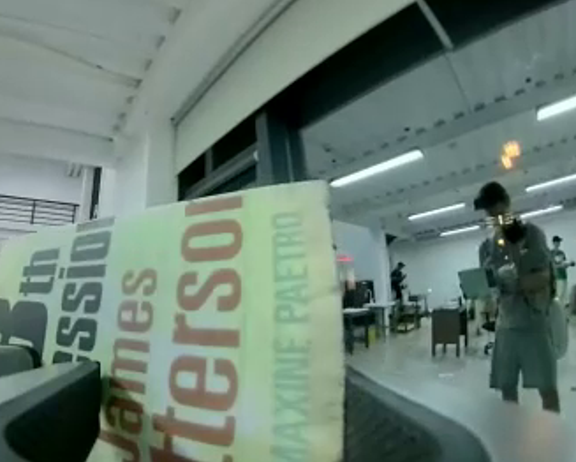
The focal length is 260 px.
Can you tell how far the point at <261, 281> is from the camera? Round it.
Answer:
about 4 inches
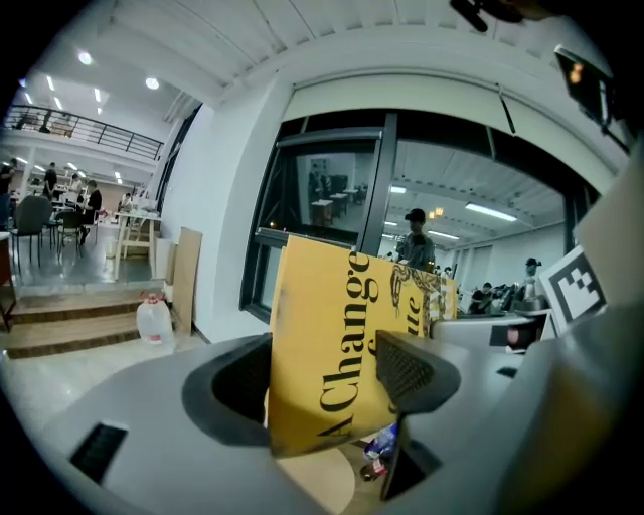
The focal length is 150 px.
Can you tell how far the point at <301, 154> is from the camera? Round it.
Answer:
about 40 inches
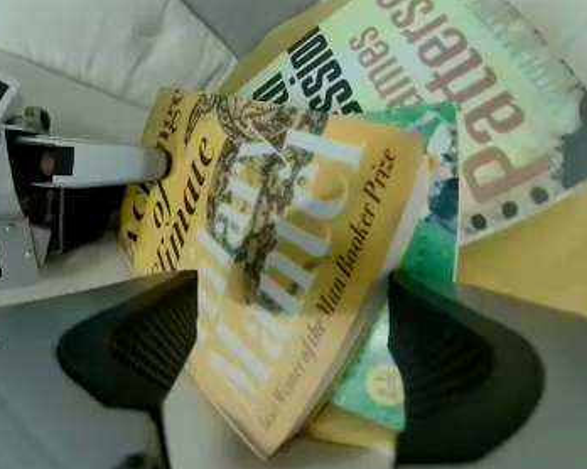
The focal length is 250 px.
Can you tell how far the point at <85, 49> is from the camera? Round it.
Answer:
about 7 inches
